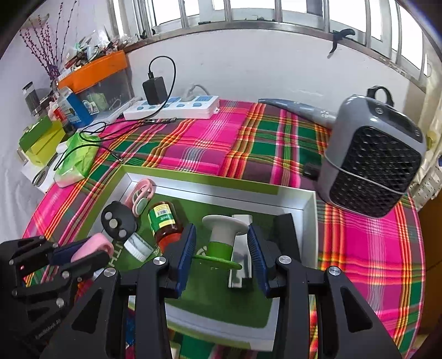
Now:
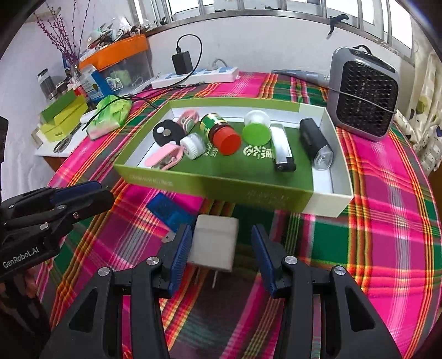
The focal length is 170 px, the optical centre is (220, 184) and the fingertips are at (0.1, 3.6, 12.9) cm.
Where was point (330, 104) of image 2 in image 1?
[325, 177]
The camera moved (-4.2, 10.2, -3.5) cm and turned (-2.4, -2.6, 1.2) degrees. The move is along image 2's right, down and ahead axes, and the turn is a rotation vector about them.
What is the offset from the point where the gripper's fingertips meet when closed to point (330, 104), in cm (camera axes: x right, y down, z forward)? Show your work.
Same point in image 1: (325, 177)
Lens distortion: too large to triangulate
Depth by eye: about 19.0 cm
Right of the camera: about 16.3 cm
Down from the camera: about -11.8 cm
From the fingertips = (right, down, depth) - fingertips = (16.3, -11.8, 19.0) - (0.1, 3.6, 12.9) = (16.2, -15.4, 6.1) cm
Between the fingers? no
